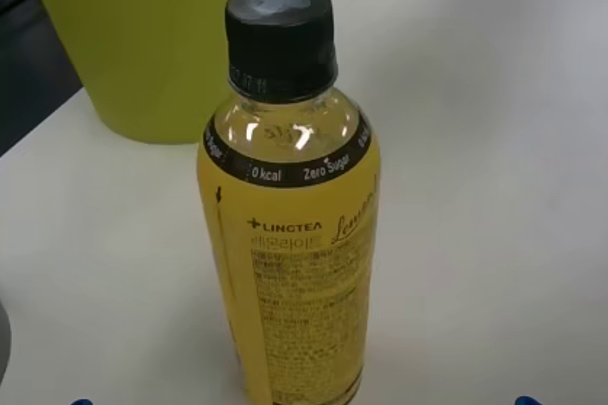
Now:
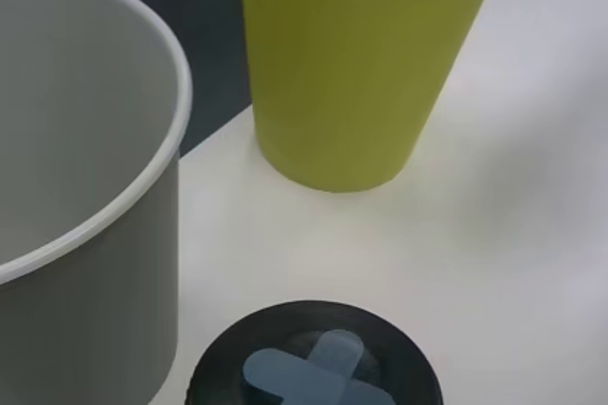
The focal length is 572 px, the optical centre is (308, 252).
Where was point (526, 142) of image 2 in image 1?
[399, 54]
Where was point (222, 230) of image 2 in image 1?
[54, 214]
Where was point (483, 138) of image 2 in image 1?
[351, 60]
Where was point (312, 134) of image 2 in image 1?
[129, 72]
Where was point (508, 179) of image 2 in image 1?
[386, 91]
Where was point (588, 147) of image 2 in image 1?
[468, 44]
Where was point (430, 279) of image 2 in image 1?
hidden
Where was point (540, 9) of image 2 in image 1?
out of view
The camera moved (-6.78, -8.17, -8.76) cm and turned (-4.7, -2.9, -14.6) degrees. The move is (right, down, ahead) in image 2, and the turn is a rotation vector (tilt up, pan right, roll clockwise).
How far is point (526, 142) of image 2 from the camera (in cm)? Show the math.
In image 1: (399, 54)
Lens distortion: small
Corrected for the turn = (399, 54) rotated by (4.7, 2.9, 14.6) degrees = (487, 32)
Parallax in y = 32 − 142 = -110 px
Pixels from centre = 32 − 252 = -220 px
Depth = (focal length × move down − pixels from centre × move ahead) ÷ parallax = (572 × (-8.17) − (-220) × (-8.76)) ÷ (-110) = (-4673.24 − 1927.2) ÷ (-110) = -6600.44 ÷ (-110) = 60.0 cm
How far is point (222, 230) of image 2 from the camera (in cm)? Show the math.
In image 1: (54, 214)
Lens distortion: small
Corrected for the turn = (54, 214) rotated by (4.7, 2.9, 14.6) degrees = (108, 109)
Parallax in y = 109 − 230 = -121 px
Pixels from centre = 109 − 252 = -143 px
Depth = (focal length × move down − pixels from centre × move ahead) ÷ parallax = (572 × (-8.17) − (-143) × (-8.76)) ÷ (-121) = (-4673.24 − 1252.68) ÷ (-121) = -5925.92 ÷ (-121) = 49.0 cm
